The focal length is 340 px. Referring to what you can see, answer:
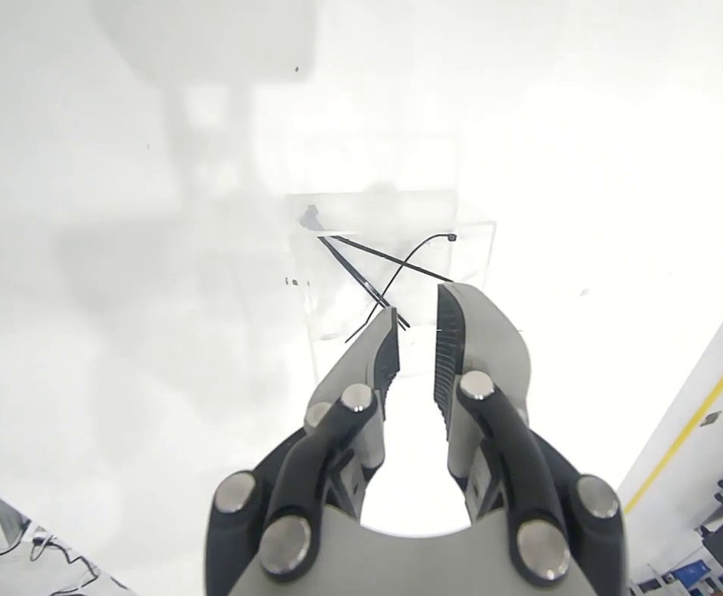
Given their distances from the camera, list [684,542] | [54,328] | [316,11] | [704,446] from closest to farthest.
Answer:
[316,11], [54,328], [704,446], [684,542]

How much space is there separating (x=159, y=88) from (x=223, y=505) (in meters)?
0.149

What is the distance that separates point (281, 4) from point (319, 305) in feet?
0.437

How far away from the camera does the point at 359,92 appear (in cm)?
15.2

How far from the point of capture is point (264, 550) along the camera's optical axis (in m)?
0.057

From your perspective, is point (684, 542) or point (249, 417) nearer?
point (249, 417)

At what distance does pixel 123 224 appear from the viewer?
17.0 centimetres

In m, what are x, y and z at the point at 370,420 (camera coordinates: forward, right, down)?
(0.082, 0.003, 0.030)

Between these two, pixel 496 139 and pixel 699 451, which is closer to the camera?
pixel 496 139

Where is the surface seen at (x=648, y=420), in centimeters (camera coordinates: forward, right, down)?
(34.7, 34.5, 14.8)

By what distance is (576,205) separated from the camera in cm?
19.2

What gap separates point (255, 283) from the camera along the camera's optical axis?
19.3 centimetres

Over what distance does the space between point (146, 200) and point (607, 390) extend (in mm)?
392

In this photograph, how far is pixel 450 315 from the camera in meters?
0.111

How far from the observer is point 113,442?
237 millimetres

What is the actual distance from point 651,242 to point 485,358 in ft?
0.732

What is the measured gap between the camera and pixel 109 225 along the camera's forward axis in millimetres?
169
